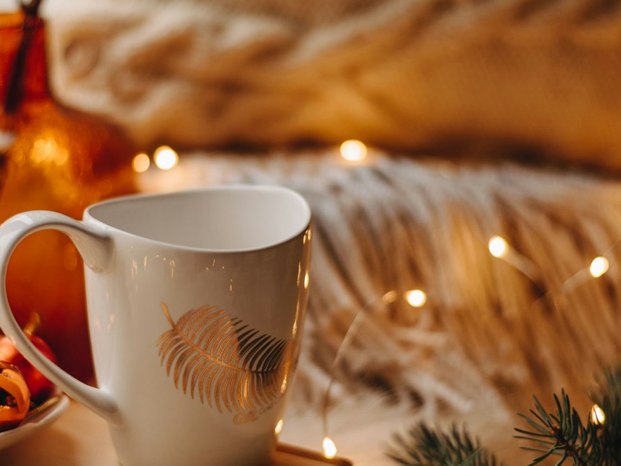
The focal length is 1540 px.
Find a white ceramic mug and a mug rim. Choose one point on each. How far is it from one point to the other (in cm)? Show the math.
White ceramic mug: at (181, 322), depth ≈ 56.1 cm
Mug rim: at (202, 191), depth ≈ 63.3 cm
Difference across the image ≈ 4.9 cm
Depth difference = 63.3 − 56.1 = 7.2 cm
Straight-line distance = √(difference across the image² + depth difference²) = √(4.9² + 7.2²) = 8.7 cm
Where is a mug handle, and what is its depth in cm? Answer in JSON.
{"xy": [3, 310], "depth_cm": 56.2}
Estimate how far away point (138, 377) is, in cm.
57.4
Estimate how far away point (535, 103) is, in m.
0.834
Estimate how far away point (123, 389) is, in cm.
58.0
